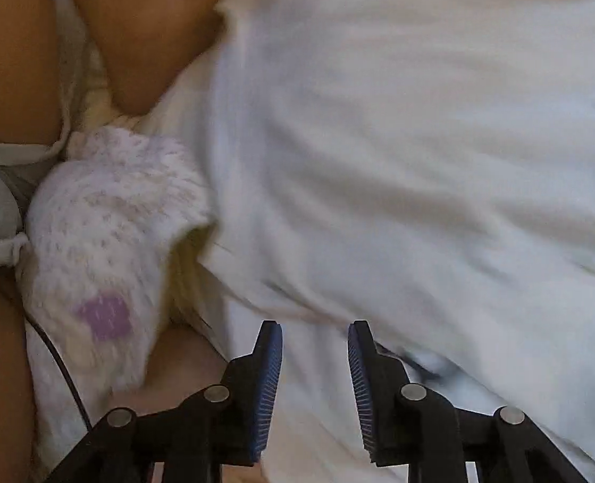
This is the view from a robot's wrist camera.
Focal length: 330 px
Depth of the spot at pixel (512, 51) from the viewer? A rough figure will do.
approximately 6 in
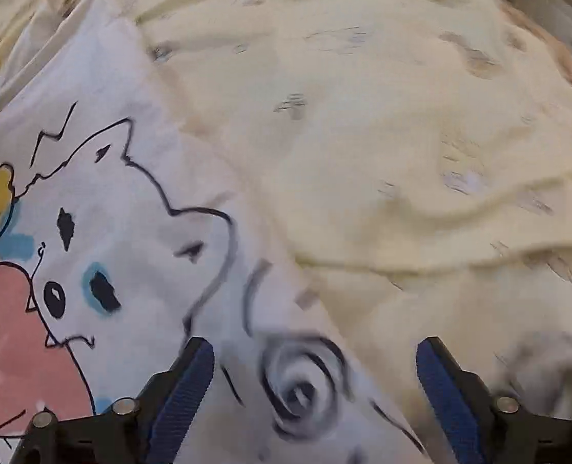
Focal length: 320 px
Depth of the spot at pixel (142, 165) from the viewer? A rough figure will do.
approximately 6 in
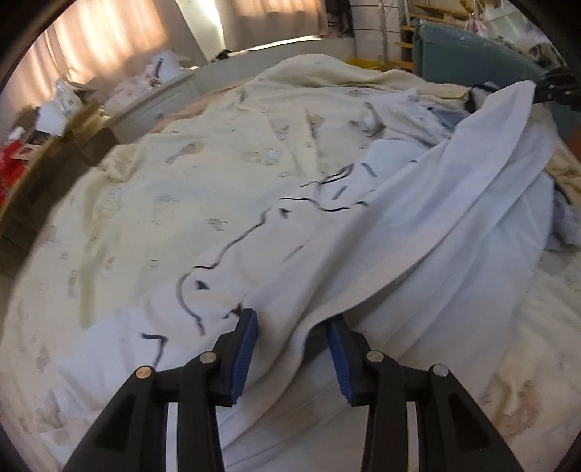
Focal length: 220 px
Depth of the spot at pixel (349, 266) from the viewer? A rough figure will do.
approximately 5 in
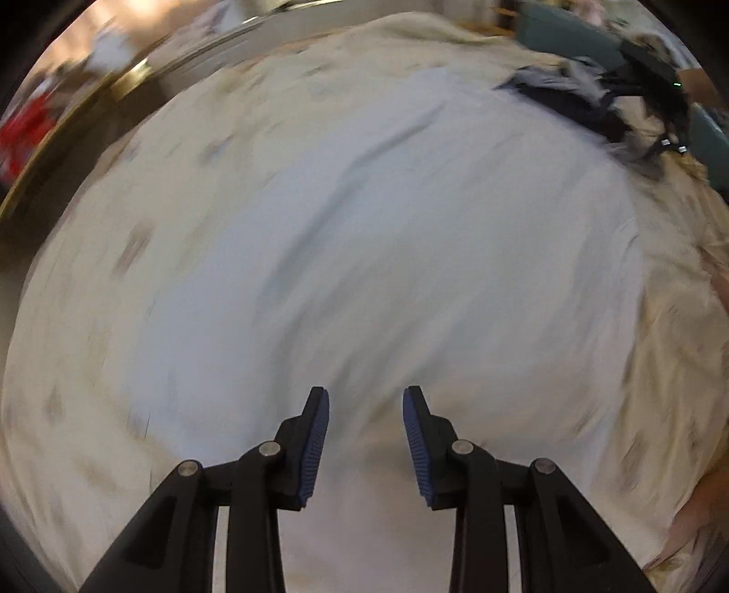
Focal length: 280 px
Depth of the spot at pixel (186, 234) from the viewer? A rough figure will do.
approximately 9 in
